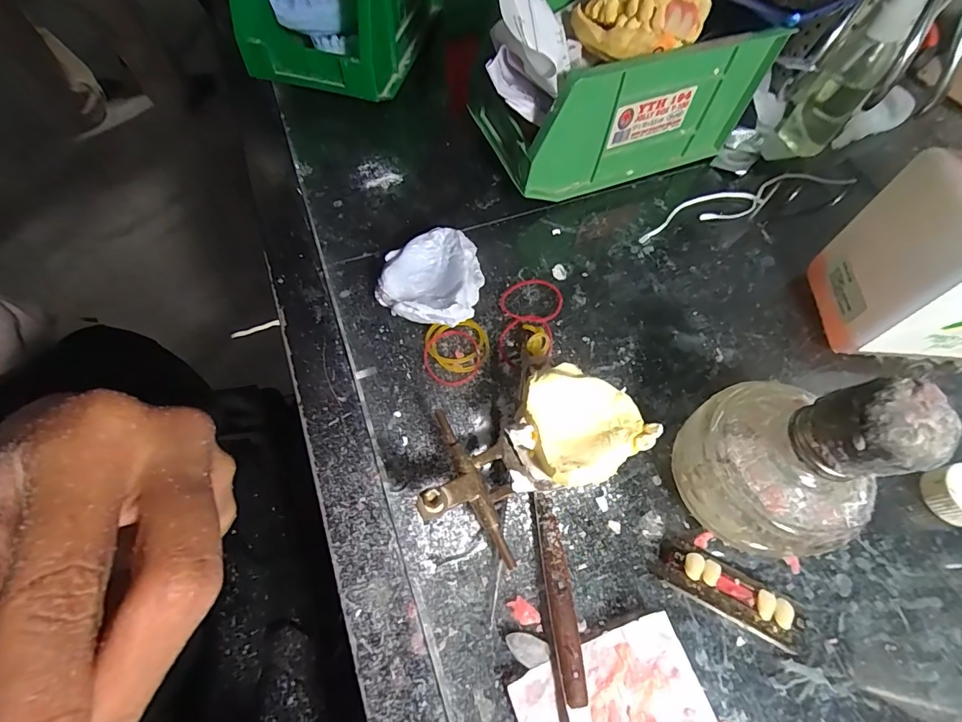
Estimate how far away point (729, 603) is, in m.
0.20
